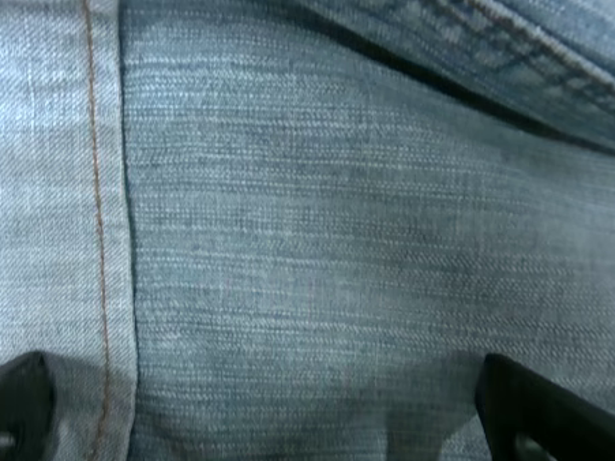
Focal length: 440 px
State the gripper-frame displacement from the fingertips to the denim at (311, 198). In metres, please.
0.012m to the right, 0.028m up, 0.030m forward
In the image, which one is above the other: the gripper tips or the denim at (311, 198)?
the denim at (311, 198)
